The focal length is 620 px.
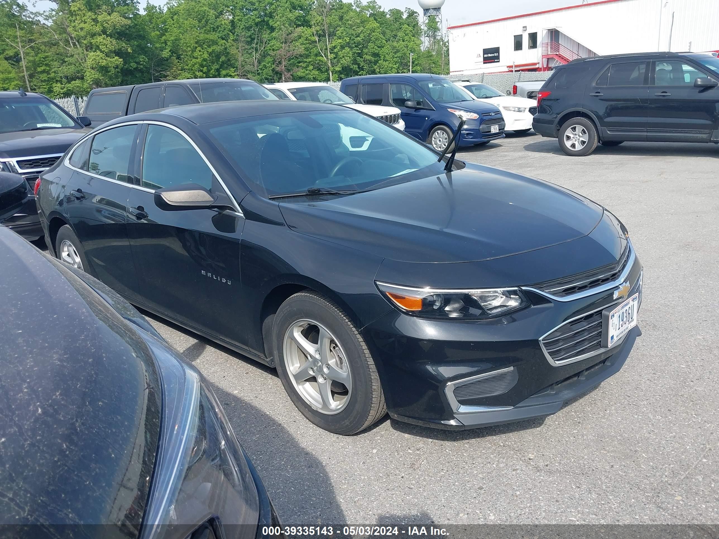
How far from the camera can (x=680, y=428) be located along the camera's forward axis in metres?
3.04

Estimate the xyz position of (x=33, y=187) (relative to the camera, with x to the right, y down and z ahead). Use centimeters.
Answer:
(-396, -100, 752)

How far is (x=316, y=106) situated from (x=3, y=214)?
234 centimetres

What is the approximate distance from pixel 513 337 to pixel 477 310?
0.62 feet

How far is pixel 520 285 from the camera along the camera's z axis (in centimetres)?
274

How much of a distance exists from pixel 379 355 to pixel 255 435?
915mm

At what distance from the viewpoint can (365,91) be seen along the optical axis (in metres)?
15.5

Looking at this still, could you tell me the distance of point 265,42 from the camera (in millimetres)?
68812

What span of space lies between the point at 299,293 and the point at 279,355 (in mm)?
430

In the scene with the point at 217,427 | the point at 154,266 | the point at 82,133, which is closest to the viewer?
the point at 217,427

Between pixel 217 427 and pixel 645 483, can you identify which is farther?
pixel 645 483

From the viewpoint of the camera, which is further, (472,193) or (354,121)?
(354,121)

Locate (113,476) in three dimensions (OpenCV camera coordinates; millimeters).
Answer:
(-506, 425, 1272)

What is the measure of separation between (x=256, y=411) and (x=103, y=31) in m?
58.2

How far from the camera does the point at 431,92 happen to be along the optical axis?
48.4ft

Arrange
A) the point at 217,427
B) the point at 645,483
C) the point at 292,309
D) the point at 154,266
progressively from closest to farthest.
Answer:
the point at 217,427
the point at 645,483
the point at 292,309
the point at 154,266

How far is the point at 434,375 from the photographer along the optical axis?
8.86 ft

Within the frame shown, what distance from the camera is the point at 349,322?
9.54 ft

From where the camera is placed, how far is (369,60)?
220 ft

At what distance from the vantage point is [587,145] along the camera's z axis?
41.0ft

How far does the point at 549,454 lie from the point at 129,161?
131 inches

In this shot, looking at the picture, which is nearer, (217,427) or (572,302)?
(217,427)

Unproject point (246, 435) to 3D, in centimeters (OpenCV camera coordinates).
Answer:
(-60, 87, 326)
